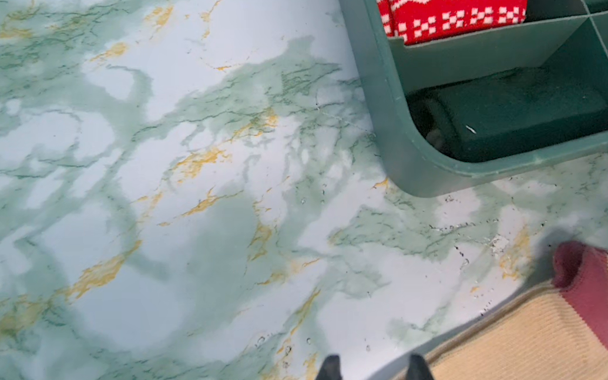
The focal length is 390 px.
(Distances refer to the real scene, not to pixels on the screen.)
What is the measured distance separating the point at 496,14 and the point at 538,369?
0.176 meters

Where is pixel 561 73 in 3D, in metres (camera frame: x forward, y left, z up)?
(0.193, -0.142, 0.059)

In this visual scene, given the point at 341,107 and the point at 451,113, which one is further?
the point at 341,107

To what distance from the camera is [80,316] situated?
217 mm

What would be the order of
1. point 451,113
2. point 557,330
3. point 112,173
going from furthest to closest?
point 112,173 > point 557,330 > point 451,113

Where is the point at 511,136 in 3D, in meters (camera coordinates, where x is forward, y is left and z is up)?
(0.171, -0.098, 0.023)

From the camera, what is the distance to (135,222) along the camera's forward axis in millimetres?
226

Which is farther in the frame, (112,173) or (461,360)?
(112,173)

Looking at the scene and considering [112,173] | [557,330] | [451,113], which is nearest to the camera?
[451,113]

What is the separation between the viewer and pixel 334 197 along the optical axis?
0.740ft

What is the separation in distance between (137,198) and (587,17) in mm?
250

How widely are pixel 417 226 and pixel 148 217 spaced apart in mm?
145

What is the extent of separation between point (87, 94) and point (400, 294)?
0.672 ft

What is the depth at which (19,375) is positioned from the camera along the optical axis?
8.35 inches

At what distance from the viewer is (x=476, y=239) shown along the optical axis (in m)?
0.218

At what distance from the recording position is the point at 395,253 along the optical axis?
0.714ft

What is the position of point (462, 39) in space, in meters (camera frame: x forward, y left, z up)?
(0.172, -0.075, 0.067)

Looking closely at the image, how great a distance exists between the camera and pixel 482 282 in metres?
0.213

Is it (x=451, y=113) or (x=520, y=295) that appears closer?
(x=451, y=113)

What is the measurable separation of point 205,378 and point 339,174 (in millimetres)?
116

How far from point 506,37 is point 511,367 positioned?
15.8 centimetres

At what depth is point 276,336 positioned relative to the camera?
0.211 meters

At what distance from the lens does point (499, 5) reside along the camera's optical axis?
189 mm
